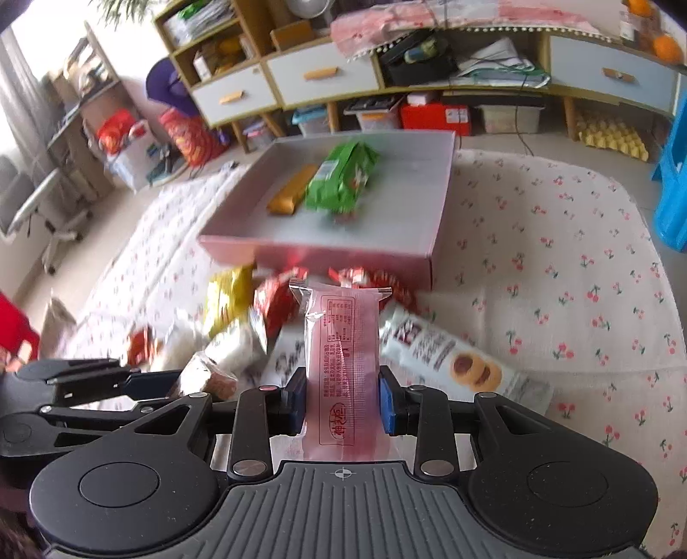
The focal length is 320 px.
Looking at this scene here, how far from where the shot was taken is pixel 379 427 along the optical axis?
0.387ft

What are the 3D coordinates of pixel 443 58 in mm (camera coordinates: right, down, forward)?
(297, -711, 733)

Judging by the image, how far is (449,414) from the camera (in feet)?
0.251

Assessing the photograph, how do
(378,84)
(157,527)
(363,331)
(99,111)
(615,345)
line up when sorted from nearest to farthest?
(157,527) → (363,331) → (615,345) → (378,84) → (99,111)

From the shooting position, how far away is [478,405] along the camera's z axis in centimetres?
8.1

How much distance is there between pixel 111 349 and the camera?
336mm

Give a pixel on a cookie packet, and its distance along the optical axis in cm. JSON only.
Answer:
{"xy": [464, 366], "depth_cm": 19.0}

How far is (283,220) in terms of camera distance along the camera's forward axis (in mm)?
367

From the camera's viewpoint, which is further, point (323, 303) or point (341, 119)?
point (341, 119)

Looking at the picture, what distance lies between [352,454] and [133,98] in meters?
2.197

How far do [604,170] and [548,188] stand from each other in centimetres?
73.7

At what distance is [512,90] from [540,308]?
877mm

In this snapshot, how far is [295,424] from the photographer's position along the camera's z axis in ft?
0.299

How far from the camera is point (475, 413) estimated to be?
0.080 meters

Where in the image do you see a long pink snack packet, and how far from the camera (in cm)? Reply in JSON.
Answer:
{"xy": [344, 366], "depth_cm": 12.6}

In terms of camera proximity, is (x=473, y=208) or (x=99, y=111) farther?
(x=99, y=111)

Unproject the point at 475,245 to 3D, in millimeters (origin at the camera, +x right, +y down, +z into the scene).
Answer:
(121, -47, 275)

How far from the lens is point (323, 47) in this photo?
2.574 ft

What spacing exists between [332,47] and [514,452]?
3.567 feet
